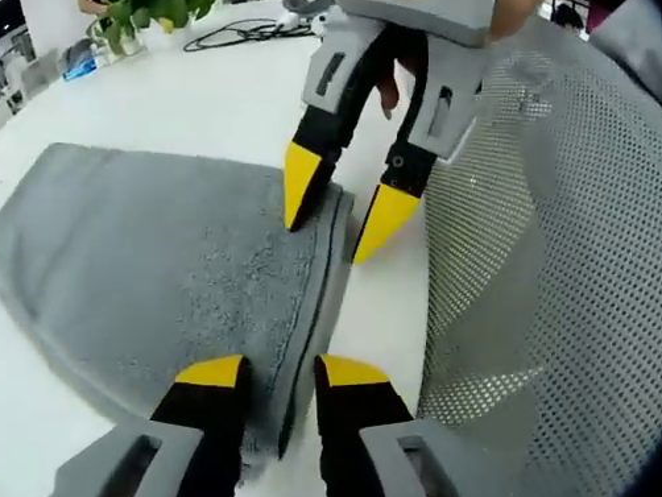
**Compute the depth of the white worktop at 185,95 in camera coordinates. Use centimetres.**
29.1 cm

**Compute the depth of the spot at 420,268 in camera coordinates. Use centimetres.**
16.7 cm

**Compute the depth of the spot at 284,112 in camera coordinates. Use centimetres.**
26.1 cm

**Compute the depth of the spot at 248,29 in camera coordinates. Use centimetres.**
52.4 cm

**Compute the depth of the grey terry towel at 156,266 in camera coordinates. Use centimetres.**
14.1 cm

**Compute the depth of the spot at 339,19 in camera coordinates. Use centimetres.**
11.5 cm

